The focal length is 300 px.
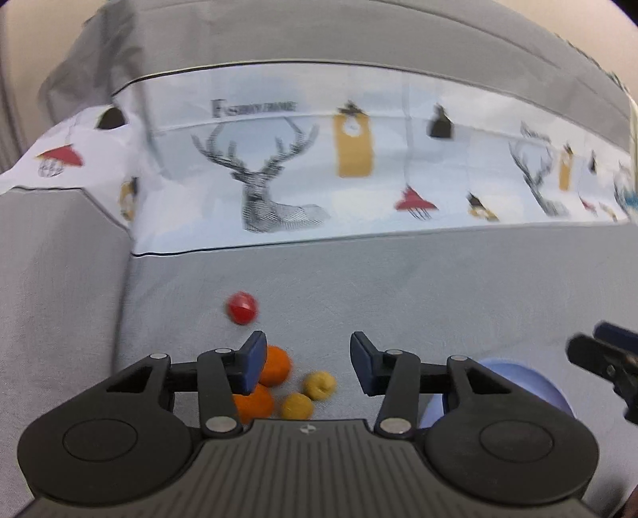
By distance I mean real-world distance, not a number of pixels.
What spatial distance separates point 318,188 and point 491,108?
1.331 feet

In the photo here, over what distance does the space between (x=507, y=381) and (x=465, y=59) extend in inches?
23.26

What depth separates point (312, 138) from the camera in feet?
1.47

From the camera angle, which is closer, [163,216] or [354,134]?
[163,216]

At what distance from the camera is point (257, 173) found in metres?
0.45

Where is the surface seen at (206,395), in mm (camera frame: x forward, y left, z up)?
(72, 28, -35)

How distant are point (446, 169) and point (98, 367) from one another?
59.8 centimetres

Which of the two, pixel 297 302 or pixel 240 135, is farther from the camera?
pixel 240 135

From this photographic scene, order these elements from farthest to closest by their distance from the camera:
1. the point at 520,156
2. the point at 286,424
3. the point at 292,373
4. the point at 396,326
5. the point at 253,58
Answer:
the point at 520,156 → the point at 253,58 → the point at 396,326 → the point at 292,373 → the point at 286,424

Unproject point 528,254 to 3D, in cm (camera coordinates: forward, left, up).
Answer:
(40.9, -37.5, 2.4)

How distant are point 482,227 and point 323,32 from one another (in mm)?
419

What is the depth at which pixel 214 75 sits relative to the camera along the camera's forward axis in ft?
1.19

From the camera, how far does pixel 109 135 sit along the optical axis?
326 mm

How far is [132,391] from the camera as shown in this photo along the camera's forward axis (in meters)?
0.07

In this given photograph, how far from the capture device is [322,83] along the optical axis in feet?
1.34

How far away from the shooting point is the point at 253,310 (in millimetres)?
301

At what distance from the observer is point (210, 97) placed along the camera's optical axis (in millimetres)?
382
